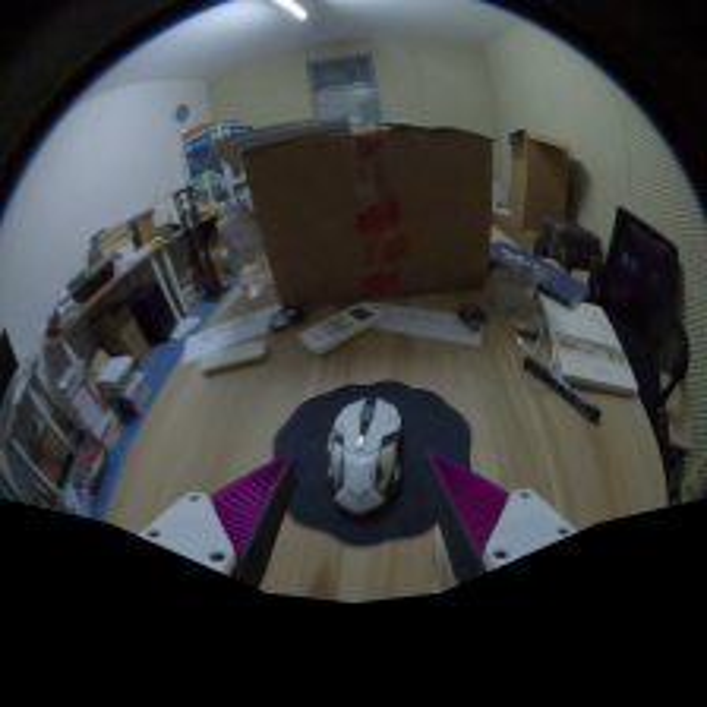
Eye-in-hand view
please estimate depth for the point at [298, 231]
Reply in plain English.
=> The z-distance from the camera to the point at [298, 231] is 41.9cm.
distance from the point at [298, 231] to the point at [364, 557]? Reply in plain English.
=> In the real scene, the point at [298, 231] and the point at [364, 557] are separated by 45.3cm, point to point.
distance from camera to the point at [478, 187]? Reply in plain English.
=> The depth of the point at [478, 187] is 37.1cm.
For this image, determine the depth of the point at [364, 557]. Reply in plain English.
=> The camera is separated from the point at [364, 557] by 19.5cm.
